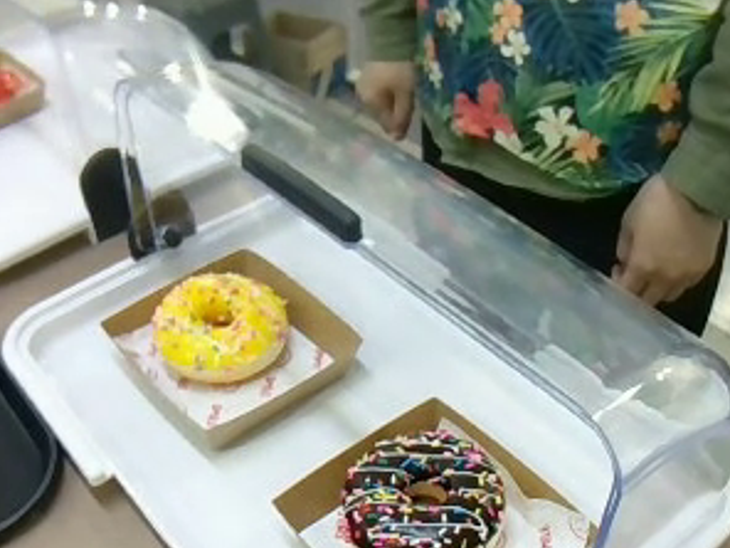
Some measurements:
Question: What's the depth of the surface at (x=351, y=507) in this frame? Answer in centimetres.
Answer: 48.8 centimetres

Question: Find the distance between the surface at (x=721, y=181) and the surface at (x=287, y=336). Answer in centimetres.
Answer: 35.6 centimetres

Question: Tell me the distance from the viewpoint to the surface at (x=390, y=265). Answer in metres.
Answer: 0.411 metres

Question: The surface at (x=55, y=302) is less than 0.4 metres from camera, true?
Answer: Nope

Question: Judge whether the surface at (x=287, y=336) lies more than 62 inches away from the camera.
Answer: Nope

